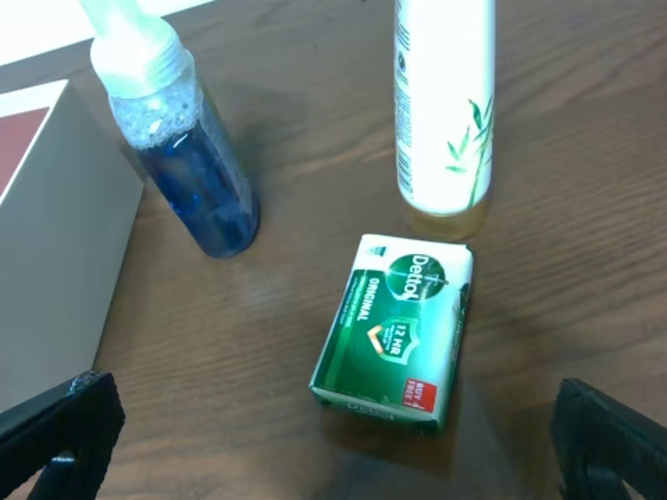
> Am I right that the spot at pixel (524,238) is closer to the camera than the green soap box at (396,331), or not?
No.
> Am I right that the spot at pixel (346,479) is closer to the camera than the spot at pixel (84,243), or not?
Yes.
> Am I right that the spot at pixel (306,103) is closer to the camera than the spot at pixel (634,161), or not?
No.
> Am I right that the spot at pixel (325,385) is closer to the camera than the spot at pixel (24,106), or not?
Yes.
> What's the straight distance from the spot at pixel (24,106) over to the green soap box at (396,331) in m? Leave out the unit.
0.270
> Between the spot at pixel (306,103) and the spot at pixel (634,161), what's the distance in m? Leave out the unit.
0.232
